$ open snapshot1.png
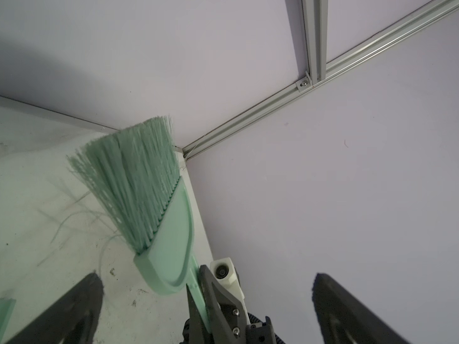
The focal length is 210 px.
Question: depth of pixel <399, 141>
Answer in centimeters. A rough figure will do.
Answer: Approx. 48 centimeters

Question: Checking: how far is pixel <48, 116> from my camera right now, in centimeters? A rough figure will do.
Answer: Approx. 29 centimeters

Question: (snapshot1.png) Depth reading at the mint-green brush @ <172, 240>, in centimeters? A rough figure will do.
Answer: Approx. 15 centimeters

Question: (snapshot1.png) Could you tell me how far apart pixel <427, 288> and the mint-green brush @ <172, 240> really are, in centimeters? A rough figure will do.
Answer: Approx. 54 centimeters

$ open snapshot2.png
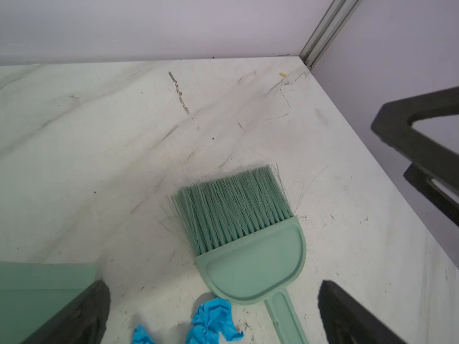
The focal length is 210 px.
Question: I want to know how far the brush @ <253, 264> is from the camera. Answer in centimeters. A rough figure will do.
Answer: Approx. 21 centimeters

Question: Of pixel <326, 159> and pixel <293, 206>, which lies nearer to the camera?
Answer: Pixel <293, 206>

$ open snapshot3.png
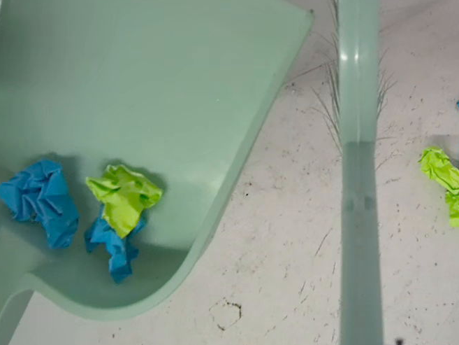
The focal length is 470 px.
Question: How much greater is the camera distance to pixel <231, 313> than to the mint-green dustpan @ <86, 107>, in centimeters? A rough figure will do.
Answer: Approx. 15 centimeters

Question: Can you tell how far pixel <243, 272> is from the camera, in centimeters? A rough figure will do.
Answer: Approx. 38 centimeters

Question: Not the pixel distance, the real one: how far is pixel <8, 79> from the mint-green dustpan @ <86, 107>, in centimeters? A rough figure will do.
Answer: Approx. 4 centimeters

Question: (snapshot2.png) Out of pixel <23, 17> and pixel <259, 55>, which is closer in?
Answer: Pixel <23, 17>

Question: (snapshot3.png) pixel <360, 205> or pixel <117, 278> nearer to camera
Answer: Pixel <360, 205>

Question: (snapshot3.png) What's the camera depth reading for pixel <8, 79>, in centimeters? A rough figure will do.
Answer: Approx. 24 centimeters

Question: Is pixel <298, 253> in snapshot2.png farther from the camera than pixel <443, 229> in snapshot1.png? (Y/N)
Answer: N

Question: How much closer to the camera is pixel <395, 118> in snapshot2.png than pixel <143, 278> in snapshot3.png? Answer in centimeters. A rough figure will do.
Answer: 9 centimeters

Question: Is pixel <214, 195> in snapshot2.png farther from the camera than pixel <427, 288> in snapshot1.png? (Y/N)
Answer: N

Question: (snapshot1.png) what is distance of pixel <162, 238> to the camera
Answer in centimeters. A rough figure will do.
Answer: Approx. 13 centimeters

